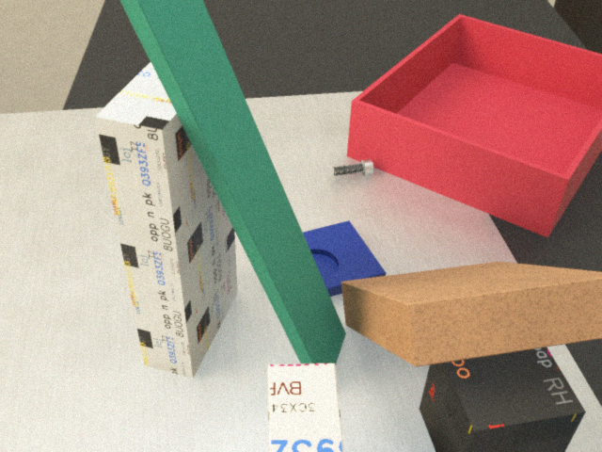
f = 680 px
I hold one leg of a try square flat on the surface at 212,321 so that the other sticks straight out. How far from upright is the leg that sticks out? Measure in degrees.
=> 90
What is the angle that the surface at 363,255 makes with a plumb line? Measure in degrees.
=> 90
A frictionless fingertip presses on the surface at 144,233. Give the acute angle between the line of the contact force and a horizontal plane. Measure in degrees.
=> 0
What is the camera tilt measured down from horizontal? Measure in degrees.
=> 41
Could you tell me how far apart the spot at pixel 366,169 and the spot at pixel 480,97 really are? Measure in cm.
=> 17.0
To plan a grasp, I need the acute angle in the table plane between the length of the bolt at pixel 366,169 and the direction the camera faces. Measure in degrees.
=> 75
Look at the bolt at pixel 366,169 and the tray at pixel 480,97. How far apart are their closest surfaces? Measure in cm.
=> 0.4
